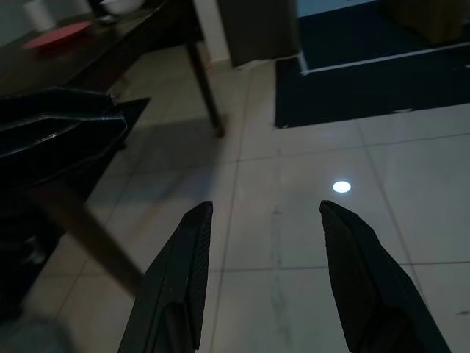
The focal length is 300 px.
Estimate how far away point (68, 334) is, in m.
0.909
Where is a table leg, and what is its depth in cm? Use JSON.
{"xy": [114, 257], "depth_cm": 64.3}
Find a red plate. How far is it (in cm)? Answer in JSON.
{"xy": [54, 37], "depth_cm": 90.7}
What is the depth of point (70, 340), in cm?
89.6
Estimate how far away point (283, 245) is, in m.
0.984
